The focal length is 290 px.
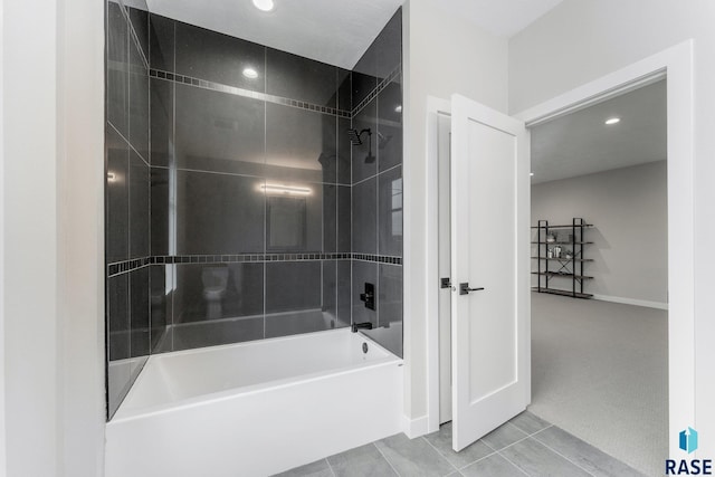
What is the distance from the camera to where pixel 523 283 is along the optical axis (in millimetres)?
2047

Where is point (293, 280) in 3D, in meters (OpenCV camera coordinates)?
(-0.53, 0.35, 2.35)

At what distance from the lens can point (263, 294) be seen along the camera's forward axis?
2.24m

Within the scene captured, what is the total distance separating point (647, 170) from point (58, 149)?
7.84 meters

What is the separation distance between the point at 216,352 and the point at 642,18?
3.16 metres

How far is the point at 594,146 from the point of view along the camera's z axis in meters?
4.54

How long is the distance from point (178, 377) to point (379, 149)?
2.09 meters

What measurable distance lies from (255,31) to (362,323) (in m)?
2.34

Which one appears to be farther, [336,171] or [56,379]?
[336,171]

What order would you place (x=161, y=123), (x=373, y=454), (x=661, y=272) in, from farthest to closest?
(x=661, y=272) → (x=161, y=123) → (x=373, y=454)

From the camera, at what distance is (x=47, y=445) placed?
919 millimetres

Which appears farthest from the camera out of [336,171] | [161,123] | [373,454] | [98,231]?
[336,171]

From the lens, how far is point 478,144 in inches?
69.2

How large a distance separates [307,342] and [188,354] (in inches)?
32.9

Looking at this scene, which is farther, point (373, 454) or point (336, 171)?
point (336, 171)

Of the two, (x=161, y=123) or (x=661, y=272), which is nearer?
(x=161, y=123)

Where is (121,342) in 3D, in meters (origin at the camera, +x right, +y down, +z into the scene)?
(-1.10, 0.48, 1.34)

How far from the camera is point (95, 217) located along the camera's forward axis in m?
1.10

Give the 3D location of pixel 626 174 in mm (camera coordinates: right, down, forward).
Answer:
(5276, -1251, 5641)

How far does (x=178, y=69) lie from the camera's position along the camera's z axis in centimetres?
201

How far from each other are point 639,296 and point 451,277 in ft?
20.4

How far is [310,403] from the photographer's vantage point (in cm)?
155

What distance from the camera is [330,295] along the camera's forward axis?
249 centimetres
